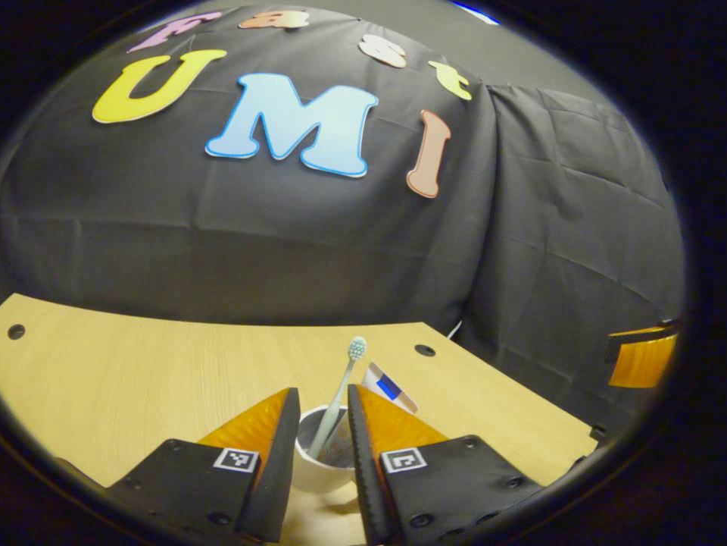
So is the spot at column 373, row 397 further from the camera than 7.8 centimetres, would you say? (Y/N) Y.
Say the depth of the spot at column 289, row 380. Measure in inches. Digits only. 13.8
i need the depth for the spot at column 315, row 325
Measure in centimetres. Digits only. 70.3
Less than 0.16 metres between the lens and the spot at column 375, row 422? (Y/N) Y.
